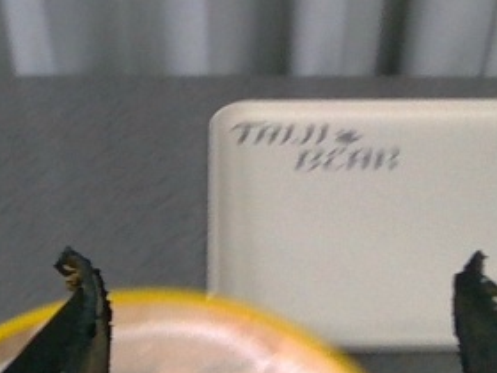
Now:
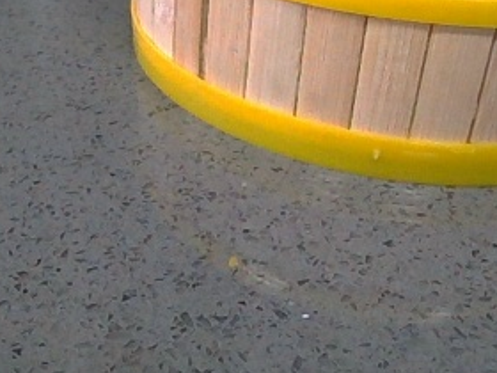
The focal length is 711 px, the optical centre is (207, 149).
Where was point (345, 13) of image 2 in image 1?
out of view
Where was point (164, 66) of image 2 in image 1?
out of view
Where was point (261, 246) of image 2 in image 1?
out of view
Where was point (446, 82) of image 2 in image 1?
out of view
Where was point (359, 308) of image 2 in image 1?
out of view
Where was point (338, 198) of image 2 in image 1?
out of view
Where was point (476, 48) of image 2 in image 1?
out of view
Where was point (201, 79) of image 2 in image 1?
out of view
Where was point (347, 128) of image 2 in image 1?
out of view
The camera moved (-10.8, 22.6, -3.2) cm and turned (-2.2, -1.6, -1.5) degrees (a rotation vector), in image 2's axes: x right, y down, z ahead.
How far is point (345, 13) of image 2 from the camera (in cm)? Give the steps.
In image 1: out of view, so can't triangulate
Depth by eye: about 19.7 cm
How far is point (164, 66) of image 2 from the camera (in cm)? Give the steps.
In image 1: out of view, so can't triangulate
Depth by eye: about 25.3 cm
